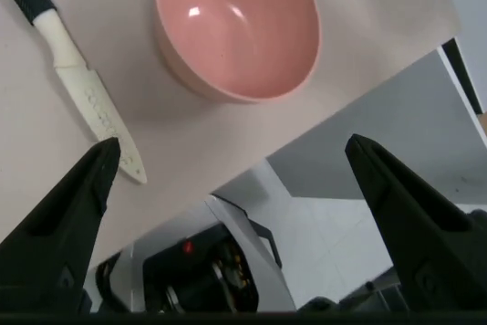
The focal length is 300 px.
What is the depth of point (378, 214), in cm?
10.4
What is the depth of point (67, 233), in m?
0.08
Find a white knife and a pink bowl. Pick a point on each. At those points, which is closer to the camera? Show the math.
White knife: at (88, 97), depth ≈ 23.9 cm
Pink bowl: at (237, 37), depth ≈ 29.2 cm
Comparison: 23.9 < 29.2
Answer: white knife
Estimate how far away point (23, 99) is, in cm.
22.5
